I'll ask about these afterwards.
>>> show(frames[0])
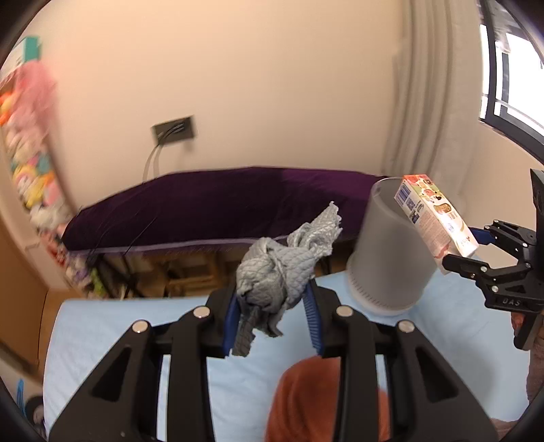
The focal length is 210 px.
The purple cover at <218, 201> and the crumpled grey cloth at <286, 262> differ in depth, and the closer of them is the crumpled grey cloth.
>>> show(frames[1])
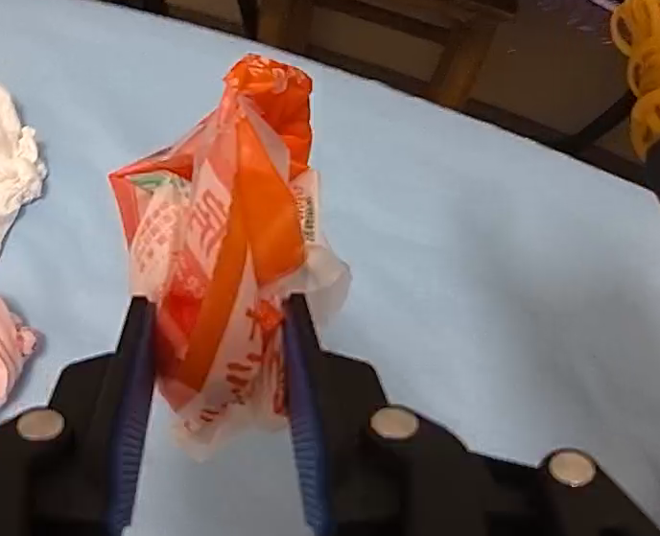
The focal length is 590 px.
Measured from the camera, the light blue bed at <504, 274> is 36.6 centimeters away.
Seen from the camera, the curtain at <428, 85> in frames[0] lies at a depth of 51.3 centimeters.
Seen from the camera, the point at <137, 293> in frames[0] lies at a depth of 77.4 centimeters.
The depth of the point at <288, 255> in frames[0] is 10.3 centimeters.
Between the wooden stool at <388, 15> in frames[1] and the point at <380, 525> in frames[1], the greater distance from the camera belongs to the wooden stool at <388, 15> in frames[1].
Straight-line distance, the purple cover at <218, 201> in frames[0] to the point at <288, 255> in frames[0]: 57.5 centimeters.
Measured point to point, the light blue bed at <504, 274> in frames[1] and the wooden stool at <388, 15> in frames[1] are 69.2 centimeters apart.
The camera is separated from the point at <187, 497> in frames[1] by 27.3 centimeters.
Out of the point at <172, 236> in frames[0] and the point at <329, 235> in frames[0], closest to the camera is the point at <329, 235> in frames[0].
